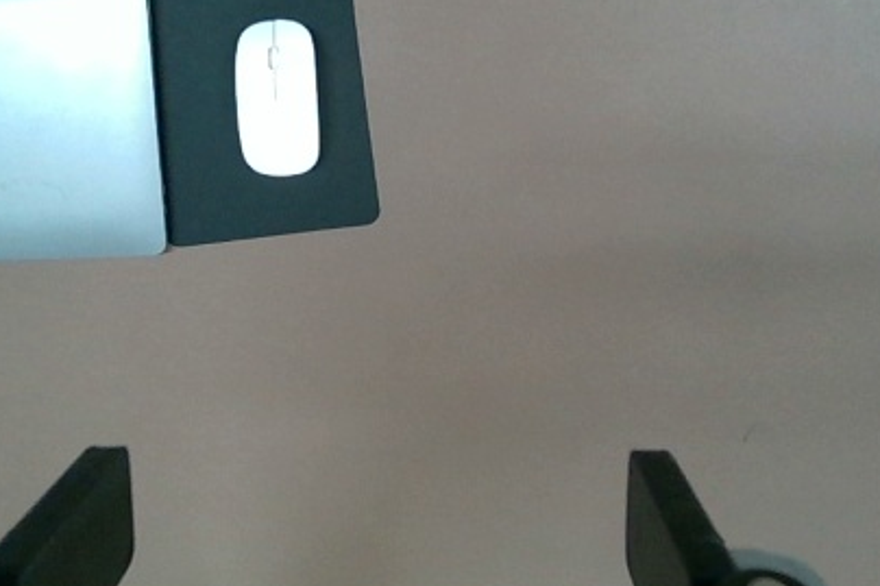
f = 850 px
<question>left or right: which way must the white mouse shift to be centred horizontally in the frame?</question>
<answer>right</answer>
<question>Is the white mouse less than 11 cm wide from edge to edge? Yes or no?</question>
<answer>yes</answer>
